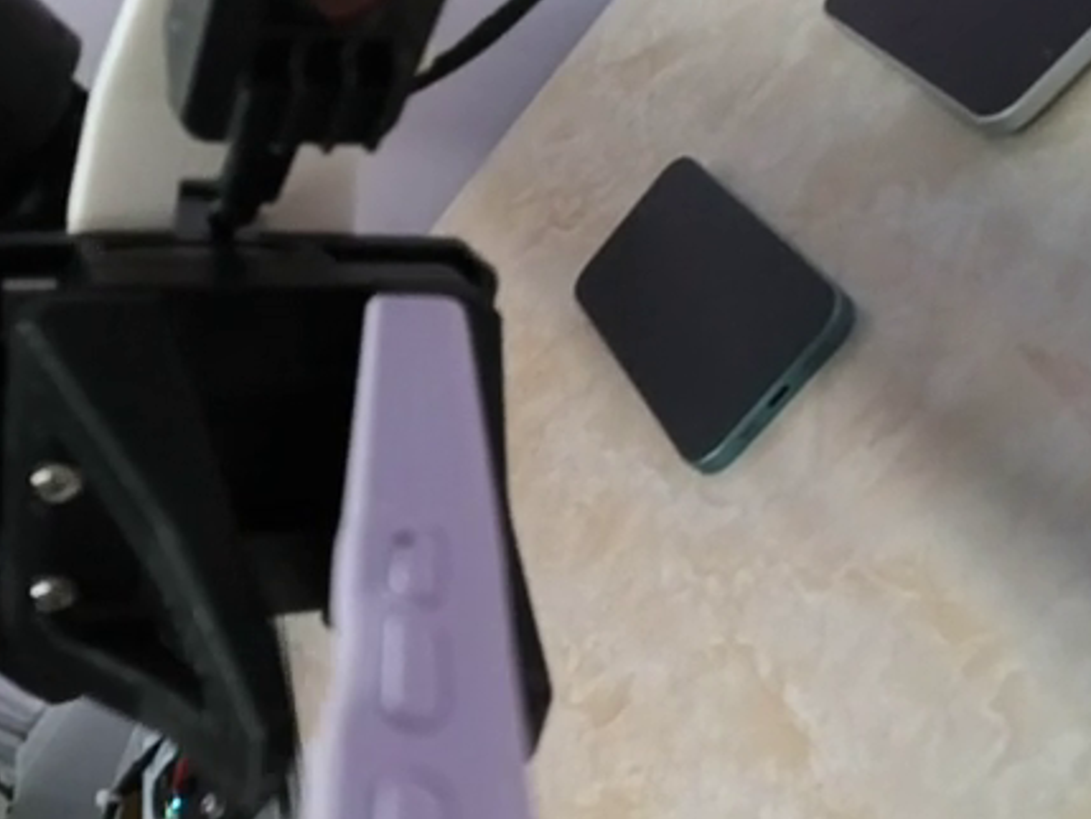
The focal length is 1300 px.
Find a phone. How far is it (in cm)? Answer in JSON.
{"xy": [713, 314], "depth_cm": 41.8}
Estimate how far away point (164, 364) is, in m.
0.184
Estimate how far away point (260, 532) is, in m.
0.229
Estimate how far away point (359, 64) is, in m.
0.182
